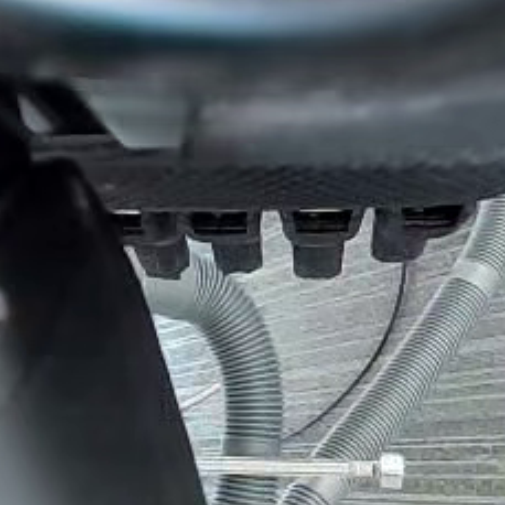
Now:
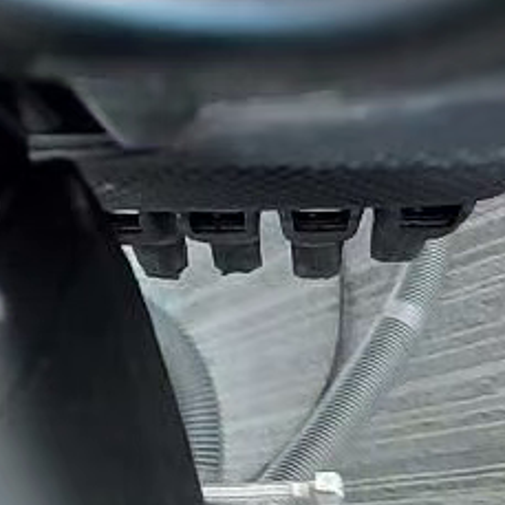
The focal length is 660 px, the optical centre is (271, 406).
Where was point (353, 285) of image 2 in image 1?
hidden
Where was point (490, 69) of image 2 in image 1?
on the gripper
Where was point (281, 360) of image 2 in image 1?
[337, 309]
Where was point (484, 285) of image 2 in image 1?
out of view
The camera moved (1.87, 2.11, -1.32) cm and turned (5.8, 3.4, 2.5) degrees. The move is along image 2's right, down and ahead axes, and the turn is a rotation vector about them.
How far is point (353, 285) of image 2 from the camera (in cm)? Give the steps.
Same point in image 1: hidden, so can't triangulate
Depth by eye ≈ 80.6 cm
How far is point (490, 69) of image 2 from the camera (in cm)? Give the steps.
Same point in image 1: it moves with the camera, so can't triangulate
Depth by eye ≈ 5.0 cm
